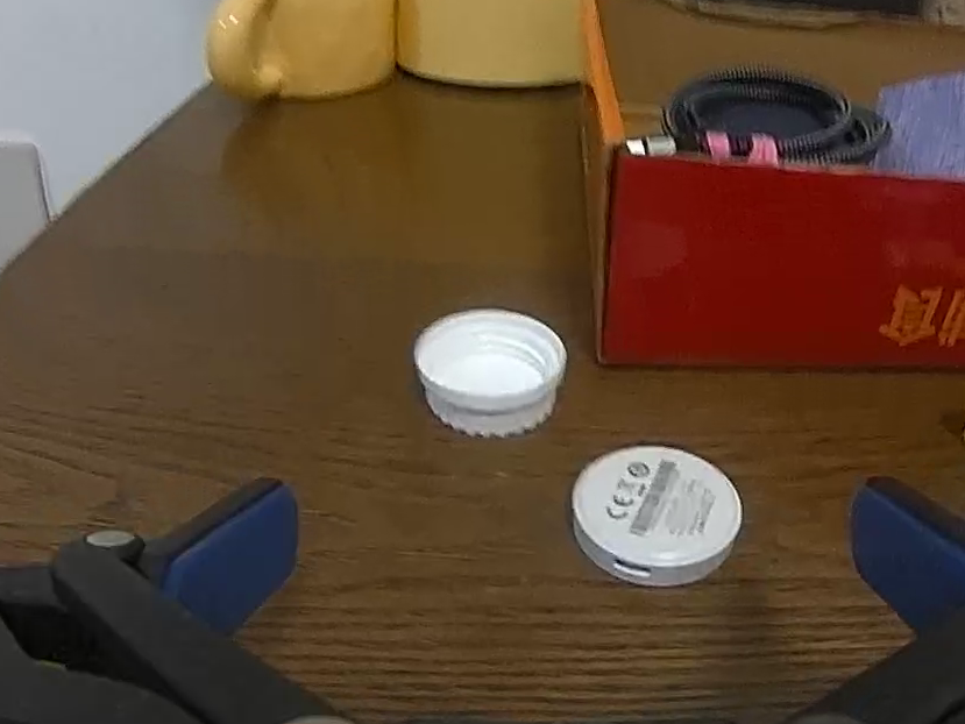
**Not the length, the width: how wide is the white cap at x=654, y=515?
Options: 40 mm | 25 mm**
40 mm

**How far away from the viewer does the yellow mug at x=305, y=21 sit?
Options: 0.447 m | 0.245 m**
0.447 m

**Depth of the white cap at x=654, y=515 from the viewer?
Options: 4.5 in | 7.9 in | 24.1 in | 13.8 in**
7.9 in

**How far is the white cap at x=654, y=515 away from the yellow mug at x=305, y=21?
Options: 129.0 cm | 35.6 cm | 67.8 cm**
35.6 cm

